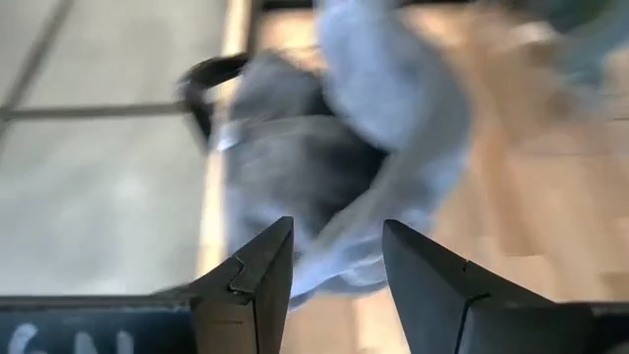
fingertip approach offset of the cloth near (x=346, y=151): 2.9 inches
lateral move to align with the cloth near (x=346, y=151): right 0.2 inches
vertical error from the tool axis to the cloth near (x=346, y=151), wrist view: up 0.4 inches
